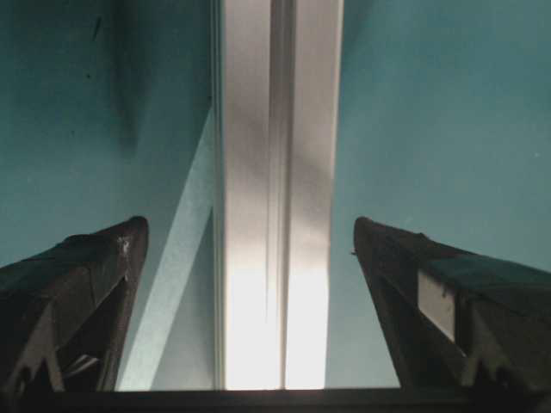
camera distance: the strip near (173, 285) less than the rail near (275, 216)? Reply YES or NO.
NO
